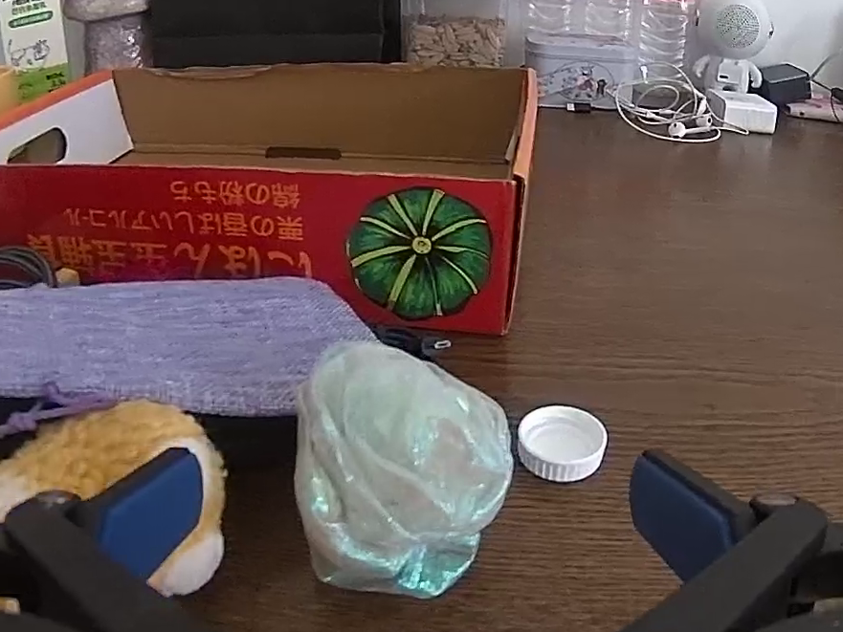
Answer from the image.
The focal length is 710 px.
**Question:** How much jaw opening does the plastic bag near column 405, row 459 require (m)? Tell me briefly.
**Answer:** About 0.053 meters, judging by the image.

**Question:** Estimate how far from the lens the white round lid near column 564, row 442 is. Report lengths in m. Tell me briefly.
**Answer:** Its depth is about 0.229 meters.

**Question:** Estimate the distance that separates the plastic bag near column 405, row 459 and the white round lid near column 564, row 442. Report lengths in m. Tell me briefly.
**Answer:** It comes to 0.082 meters.

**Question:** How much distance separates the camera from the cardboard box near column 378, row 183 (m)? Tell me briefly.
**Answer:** Estimated at 0.272 meters.

